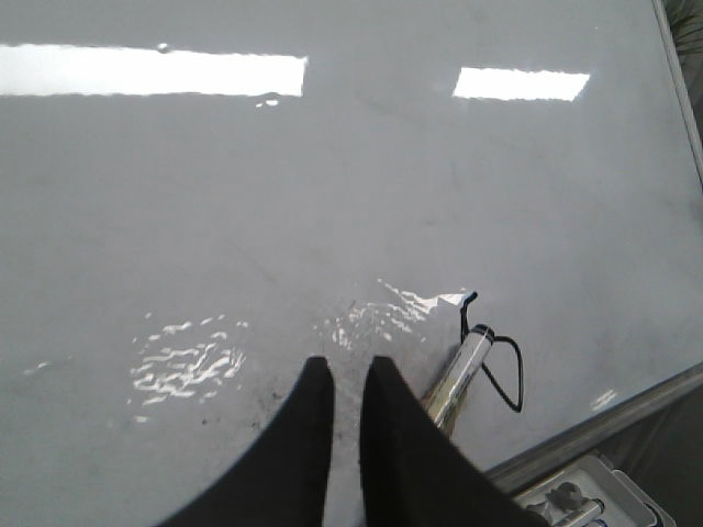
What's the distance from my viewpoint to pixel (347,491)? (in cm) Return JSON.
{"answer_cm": 29.1}
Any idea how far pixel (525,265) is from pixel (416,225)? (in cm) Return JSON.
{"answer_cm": 10.5}
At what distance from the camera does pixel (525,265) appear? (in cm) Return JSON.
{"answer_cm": 40.6}
